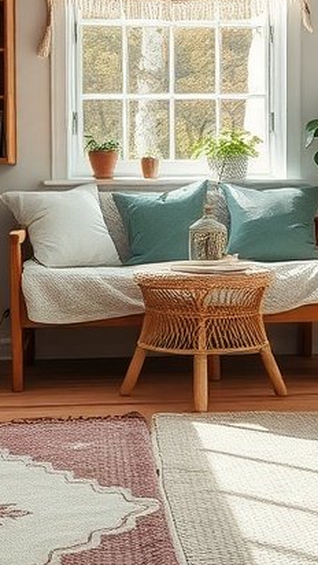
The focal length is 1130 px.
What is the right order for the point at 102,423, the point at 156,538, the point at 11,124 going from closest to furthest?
the point at 156,538, the point at 102,423, the point at 11,124

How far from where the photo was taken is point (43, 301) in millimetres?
4656

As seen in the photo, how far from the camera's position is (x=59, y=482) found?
3.30 m

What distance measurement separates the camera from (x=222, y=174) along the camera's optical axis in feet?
17.7

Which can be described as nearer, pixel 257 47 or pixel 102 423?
pixel 102 423

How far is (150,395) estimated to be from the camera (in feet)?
15.3

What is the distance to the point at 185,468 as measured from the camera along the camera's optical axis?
11.3 feet

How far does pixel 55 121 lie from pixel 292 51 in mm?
1204

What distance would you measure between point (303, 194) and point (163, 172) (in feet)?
2.47

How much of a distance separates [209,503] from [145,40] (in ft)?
10.2

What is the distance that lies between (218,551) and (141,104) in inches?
131

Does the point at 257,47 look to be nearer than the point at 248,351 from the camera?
No

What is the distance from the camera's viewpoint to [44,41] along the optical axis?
5.38m

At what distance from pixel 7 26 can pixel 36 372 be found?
158 centimetres

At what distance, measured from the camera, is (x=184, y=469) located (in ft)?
11.3

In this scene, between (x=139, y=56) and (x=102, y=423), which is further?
(x=139, y=56)

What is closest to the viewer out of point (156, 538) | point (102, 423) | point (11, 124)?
point (156, 538)

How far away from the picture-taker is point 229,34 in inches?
222

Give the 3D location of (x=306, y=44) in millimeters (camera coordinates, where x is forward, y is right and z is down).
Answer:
(5523, 721, -1163)

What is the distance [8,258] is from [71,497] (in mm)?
2277

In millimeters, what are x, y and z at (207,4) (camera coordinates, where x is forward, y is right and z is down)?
(5496, 237, -1350)

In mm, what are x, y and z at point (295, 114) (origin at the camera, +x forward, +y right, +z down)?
(5522, 667, -821)

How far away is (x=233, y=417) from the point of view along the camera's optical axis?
13.7ft
